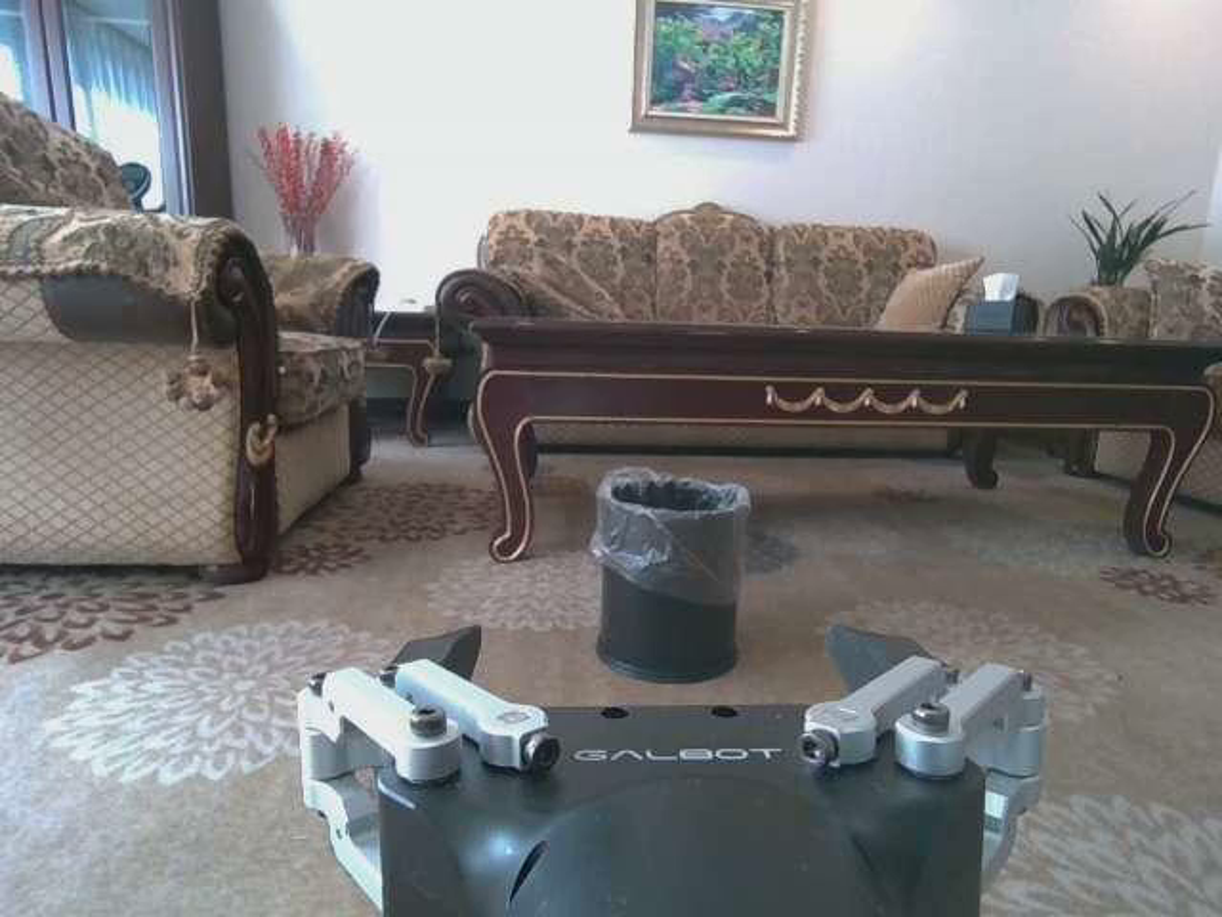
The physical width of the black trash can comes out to 20.6 cm.
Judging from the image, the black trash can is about 34.3 cm long.
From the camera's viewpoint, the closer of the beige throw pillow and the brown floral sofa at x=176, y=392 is the brown floral sofa.
